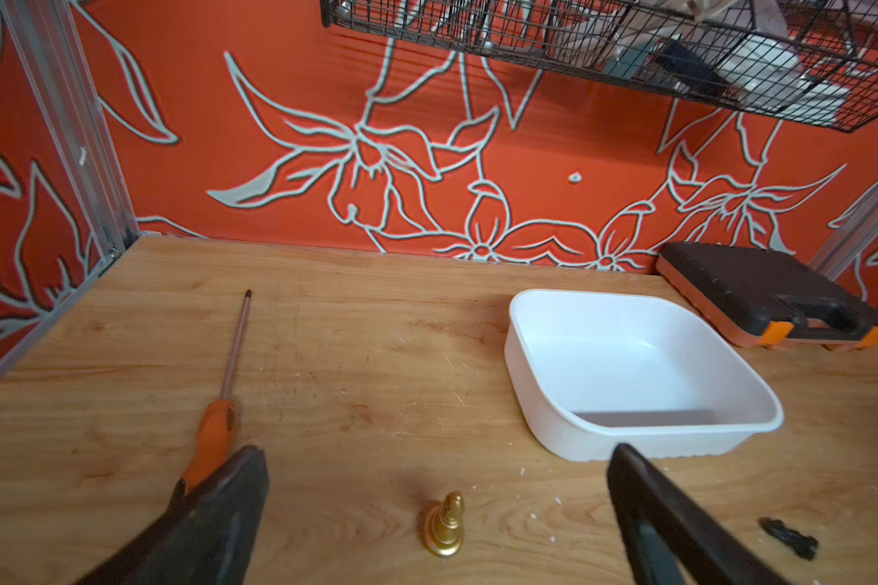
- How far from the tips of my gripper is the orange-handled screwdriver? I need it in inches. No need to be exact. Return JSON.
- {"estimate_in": 9}
